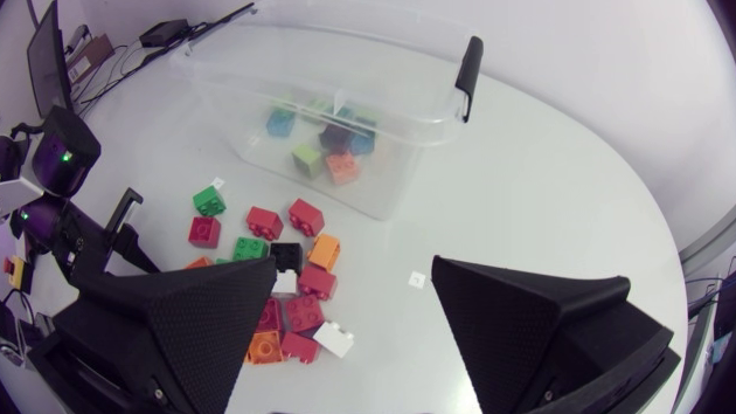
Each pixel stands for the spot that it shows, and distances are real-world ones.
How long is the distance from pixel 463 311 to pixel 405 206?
23.8 cm

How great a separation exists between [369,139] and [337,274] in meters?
0.153

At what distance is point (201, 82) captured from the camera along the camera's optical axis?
0.179m

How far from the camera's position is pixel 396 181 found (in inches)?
8.42

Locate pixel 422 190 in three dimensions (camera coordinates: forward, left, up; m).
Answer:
(0.328, -0.068, 0.021)

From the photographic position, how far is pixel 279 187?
321 millimetres

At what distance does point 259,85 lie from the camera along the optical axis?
0.529 ft

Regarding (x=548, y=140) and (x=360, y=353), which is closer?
(x=360, y=353)

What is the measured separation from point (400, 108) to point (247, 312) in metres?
0.124

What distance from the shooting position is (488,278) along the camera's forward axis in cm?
6.7

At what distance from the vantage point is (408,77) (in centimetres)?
29.2

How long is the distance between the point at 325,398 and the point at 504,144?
16.48 inches

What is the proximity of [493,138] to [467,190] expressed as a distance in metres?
0.122

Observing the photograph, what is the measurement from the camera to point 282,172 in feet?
1.032

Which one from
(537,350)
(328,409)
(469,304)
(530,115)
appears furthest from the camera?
(530,115)

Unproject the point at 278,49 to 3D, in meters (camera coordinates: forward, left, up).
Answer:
(0.317, 0.127, 0.225)

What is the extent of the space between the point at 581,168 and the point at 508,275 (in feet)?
1.544

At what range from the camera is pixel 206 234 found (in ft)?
0.865

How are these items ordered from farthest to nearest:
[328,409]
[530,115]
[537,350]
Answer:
[530,115], [328,409], [537,350]

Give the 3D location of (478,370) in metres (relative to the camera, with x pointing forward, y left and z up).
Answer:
(0.067, -0.035, -0.051)

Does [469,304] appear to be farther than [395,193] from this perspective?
No

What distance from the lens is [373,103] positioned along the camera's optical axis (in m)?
0.140
